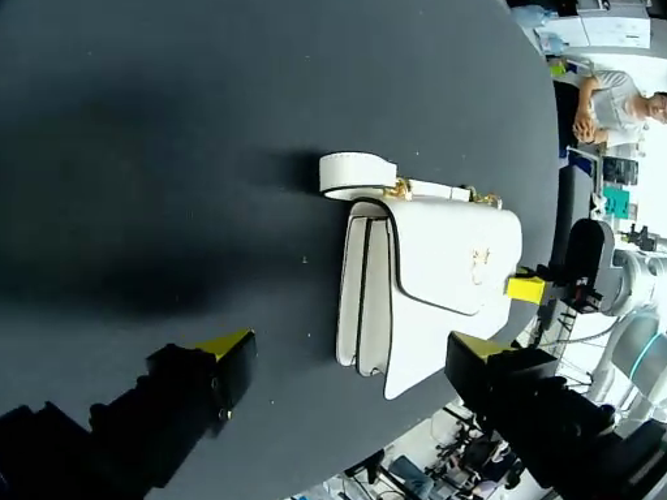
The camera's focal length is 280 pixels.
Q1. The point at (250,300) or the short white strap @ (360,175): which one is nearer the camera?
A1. short white strap @ (360,175)

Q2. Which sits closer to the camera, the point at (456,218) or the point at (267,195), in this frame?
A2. point at (267,195)

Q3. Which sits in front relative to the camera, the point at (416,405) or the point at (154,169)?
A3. point at (154,169)

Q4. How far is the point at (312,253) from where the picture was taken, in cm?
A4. 18.3

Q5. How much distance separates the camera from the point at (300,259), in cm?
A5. 18.0

